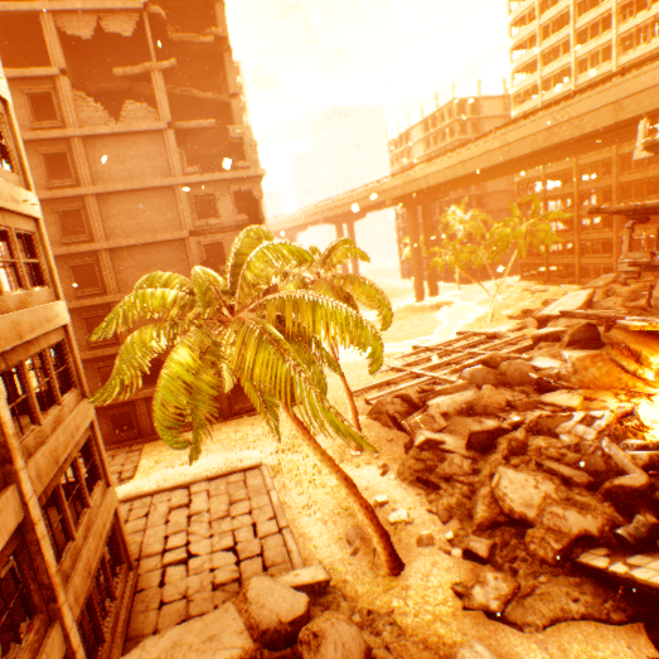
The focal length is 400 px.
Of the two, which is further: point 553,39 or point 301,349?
point 553,39

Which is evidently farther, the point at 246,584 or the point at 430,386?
the point at 430,386

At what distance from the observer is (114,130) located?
22.0m

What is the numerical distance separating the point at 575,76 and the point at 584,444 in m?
53.2

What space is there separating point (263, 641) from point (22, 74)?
90.9 feet

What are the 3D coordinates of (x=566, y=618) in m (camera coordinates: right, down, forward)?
(5.80, 7.14, 10.38)

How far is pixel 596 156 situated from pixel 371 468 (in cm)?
5032

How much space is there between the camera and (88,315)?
23.2m

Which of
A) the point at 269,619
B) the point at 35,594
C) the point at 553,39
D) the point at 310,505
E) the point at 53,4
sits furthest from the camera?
the point at 553,39

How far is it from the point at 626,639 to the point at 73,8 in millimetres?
33583

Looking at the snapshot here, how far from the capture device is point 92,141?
22045 millimetres

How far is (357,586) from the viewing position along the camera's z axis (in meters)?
12.1

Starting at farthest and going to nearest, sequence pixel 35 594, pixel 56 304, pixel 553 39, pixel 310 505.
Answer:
pixel 553 39 → pixel 310 505 → pixel 56 304 → pixel 35 594

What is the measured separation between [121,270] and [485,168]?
39.9 metres

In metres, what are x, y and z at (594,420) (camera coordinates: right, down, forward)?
(10.99, 3.81, 17.70)

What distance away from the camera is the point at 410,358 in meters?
35.9

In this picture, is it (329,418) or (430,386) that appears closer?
(329,418)

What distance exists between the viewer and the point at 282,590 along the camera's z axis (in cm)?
1071

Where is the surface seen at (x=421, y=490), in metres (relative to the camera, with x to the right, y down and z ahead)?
(3.47, 6.21, 15.75)

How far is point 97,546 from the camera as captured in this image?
33.6ft

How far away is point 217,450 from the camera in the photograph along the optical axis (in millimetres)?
22859

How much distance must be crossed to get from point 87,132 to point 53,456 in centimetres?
2022

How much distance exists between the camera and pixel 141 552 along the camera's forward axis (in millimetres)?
14256
